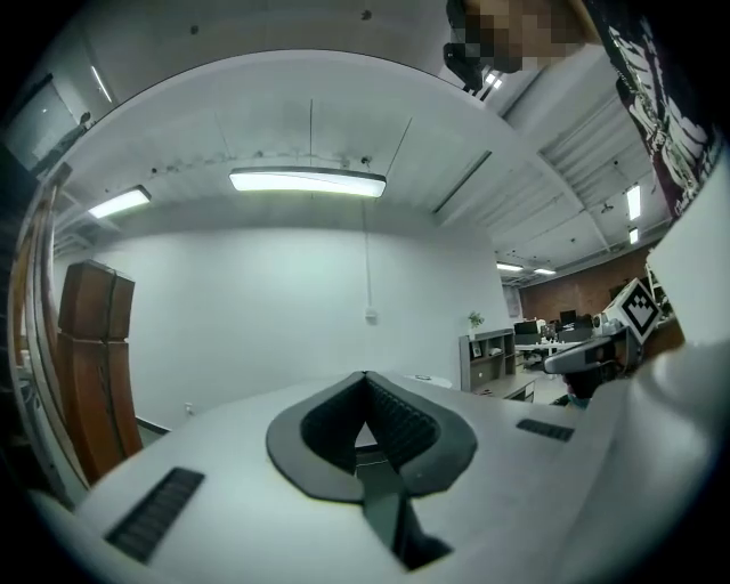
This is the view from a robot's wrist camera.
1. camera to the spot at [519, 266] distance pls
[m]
2.9
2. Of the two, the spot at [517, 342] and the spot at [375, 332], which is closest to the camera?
spot at [375, 332]
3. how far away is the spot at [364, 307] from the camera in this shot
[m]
1.6
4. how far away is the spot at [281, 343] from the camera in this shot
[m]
1.3
